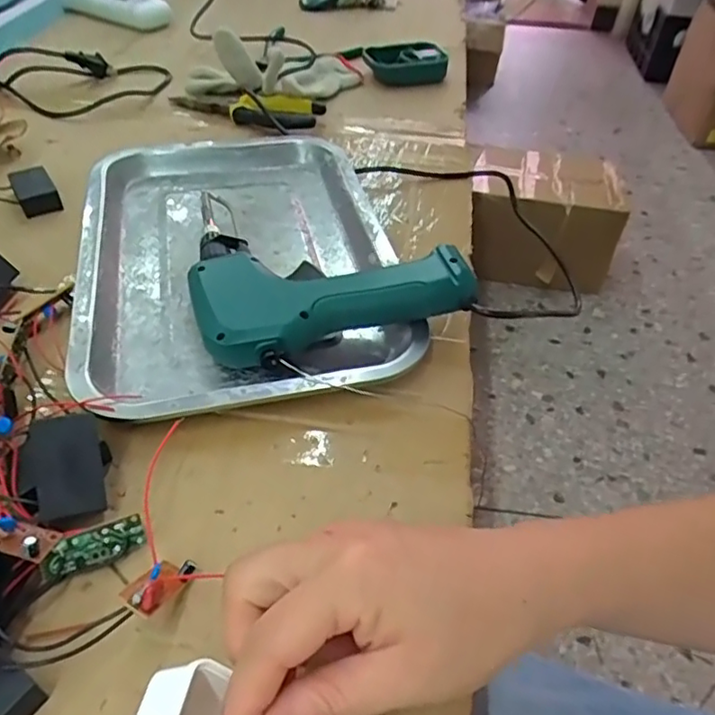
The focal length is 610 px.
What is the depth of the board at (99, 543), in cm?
27.9
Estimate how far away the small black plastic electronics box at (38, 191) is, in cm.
48.9
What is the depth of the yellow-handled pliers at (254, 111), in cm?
60.9
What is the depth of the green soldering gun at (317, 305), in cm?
41.0
